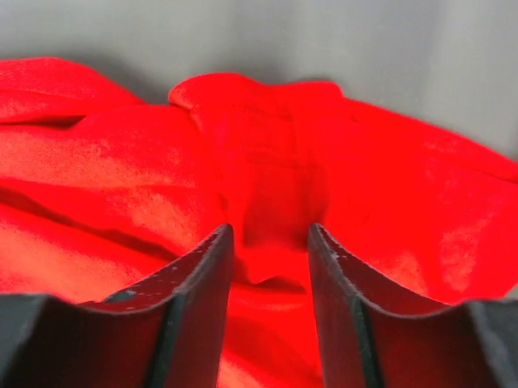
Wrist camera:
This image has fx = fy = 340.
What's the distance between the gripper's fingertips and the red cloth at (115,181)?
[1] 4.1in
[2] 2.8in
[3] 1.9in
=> 2
